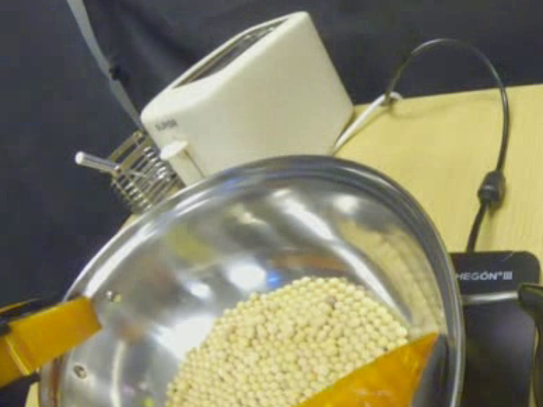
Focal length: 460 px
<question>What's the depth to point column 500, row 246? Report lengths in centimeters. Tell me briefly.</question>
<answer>Relative to the camera, point column 500, row 246 sits at a depth of 29.6 cm.</answer>
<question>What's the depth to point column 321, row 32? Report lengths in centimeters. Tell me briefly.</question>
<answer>Relative to the camera, point column 321, row 32 sits at a depth of 61.9 cm.</answer>
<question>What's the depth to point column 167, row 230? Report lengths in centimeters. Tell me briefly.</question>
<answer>Relative to the camera, point column 167, row 230 sits at a depth of 30.3 cm.</answer>
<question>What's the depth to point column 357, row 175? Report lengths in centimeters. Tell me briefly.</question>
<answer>Relative to the camera, point column 357, row 175 sits at a depth of 21.8 cm.</answer>
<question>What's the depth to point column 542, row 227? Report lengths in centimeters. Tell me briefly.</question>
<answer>Relative to the camera, point column 542, row 227 sits at a depth of 28.6 cm.</answer>
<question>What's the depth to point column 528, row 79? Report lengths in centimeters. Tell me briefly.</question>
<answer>Relative to the camera, point column 528, row 79 sits at a depth of 50.7 cm.</answer>
